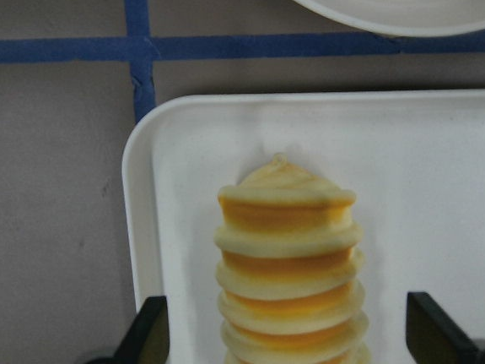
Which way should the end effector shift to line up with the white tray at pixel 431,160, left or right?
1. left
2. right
2
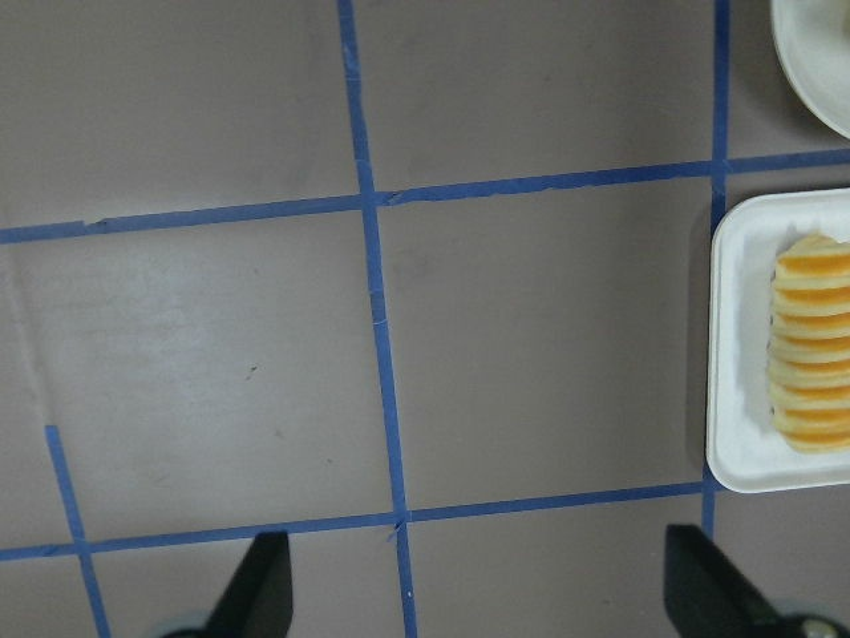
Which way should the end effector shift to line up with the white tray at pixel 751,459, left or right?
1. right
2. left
1
